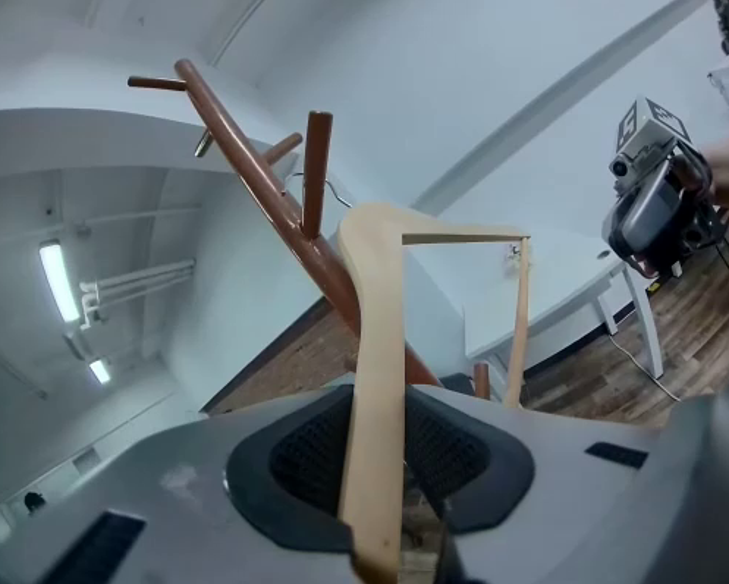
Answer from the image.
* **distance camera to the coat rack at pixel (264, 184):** 0.19 m
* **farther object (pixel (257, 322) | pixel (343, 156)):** Pixel (257, 322)
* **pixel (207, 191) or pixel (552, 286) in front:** Pixel (552, 286)
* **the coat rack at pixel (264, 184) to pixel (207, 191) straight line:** 2.37 m
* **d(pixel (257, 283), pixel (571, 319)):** 2.42 m
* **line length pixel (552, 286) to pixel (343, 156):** 1.33 m
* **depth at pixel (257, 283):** 1.90 m
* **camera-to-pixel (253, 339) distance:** 2.20 m
